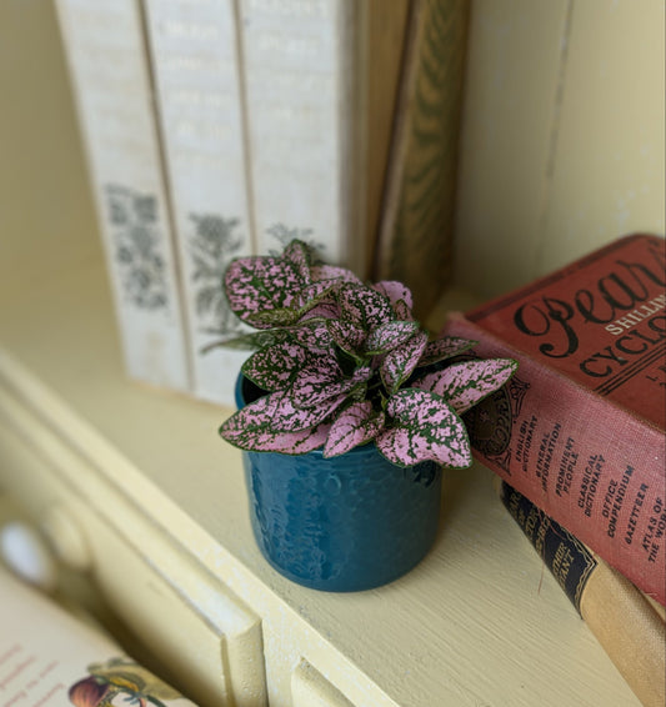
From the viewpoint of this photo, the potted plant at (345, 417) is 0.38 m away.
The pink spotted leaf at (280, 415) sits 0.38 m from the camera.
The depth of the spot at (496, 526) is 0.47 m.
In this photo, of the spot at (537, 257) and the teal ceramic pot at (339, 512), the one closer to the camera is the teal ceramic pot at (339, 512).
